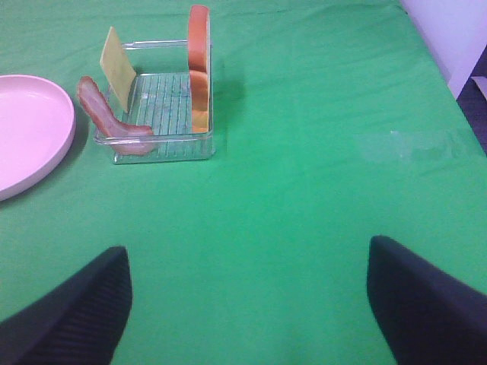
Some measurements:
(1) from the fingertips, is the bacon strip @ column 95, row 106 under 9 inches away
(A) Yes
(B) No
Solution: (B) No
